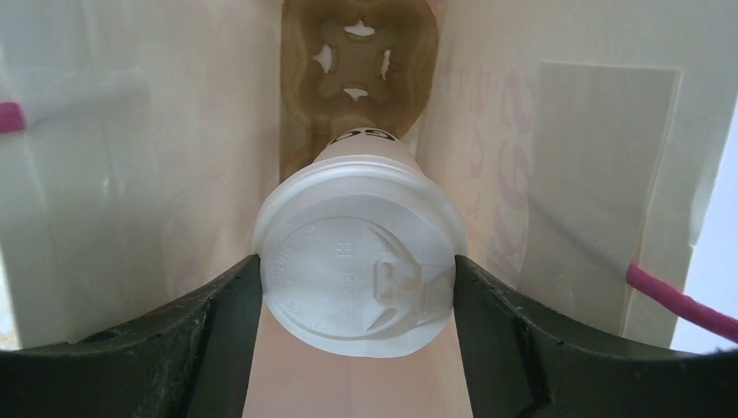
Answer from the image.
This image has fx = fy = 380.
[request] What's the depth of the spot at x=537, y=345 in this frame?
[reply] 76 millimeters
[request] Could you work out the distance between the spot at x=372, y=327 and the spot at x=329, y=182?
[reply] 56 millimeters
[request] How far is it from the spot at x=519, y=389 over to the spot at x=514, y=391?
[reply] 3 millimeters
[request] Which sits further from the lens, the spot at x=372, y=327 or the spot at x=154, y=339?
[reply] the spot at x=372, y=327
